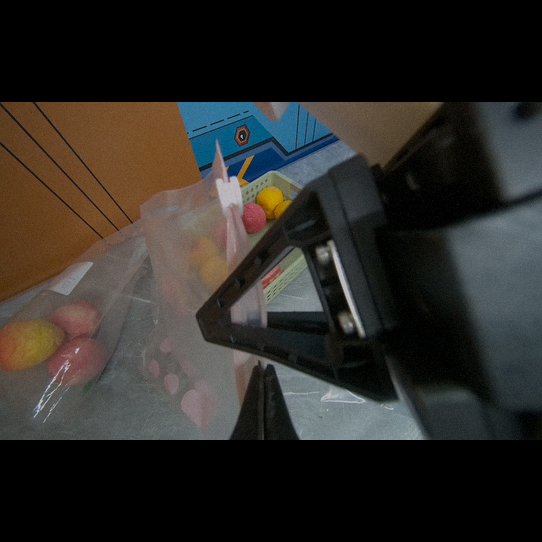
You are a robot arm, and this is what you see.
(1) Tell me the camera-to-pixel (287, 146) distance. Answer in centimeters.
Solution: 59.3 cm
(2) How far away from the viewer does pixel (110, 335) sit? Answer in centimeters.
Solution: 35.5 cm
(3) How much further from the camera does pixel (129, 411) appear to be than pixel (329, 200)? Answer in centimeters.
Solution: 24.4 cm
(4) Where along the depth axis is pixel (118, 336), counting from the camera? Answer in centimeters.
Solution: 35.3 cm
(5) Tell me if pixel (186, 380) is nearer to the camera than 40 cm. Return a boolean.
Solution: true
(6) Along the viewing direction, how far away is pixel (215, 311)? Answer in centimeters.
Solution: 8.6 cm
